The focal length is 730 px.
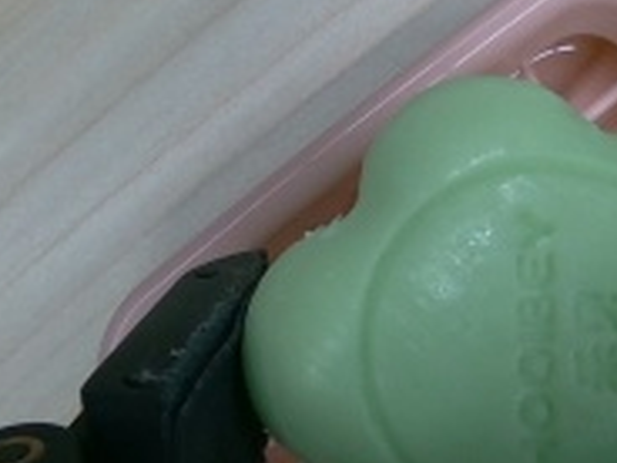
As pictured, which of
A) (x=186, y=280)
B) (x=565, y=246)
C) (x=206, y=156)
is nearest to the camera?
(x=565, y=246)

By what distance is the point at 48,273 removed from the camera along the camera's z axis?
159 millimetres

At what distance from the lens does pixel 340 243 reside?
76 millimetres

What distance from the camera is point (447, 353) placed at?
0.233 feet

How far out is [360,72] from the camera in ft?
0.509

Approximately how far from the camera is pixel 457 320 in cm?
7.1

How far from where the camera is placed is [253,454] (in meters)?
0.087

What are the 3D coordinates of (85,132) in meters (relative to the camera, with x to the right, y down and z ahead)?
(-0.045, -0.020, 0.160)

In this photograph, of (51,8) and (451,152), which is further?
(51,8)

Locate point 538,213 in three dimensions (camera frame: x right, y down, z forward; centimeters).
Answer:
(2.3, -0.2, 6.9)

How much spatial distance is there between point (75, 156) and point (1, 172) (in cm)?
1.5

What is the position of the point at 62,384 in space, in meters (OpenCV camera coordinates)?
(-0.049, 0.031, 0.157)

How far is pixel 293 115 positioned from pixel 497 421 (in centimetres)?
9.8

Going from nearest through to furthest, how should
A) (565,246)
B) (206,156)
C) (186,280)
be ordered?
(565,246) → (186,280) → (206,156)

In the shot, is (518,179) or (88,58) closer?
(518,179)

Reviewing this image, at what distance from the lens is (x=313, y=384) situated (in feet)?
0.241

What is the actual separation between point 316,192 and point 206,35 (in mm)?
52

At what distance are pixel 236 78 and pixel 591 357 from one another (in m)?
0.108

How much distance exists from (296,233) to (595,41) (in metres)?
0.070

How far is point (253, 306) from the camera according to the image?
8.0cm

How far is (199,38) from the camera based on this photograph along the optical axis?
159 mm

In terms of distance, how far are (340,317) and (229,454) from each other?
0.021 m

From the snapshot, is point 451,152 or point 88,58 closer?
point 451,152
